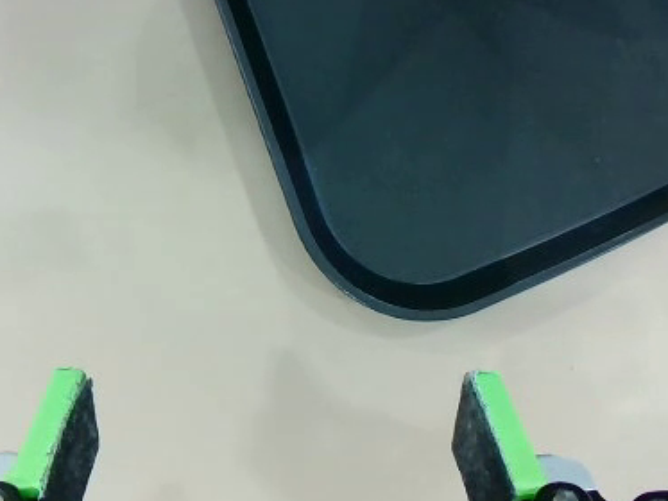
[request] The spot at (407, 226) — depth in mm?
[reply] 276
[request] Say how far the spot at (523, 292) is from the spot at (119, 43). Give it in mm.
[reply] 212
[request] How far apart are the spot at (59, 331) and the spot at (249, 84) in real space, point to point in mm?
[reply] 130
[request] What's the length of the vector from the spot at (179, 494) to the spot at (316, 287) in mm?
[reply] 109
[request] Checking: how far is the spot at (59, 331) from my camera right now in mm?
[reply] 255
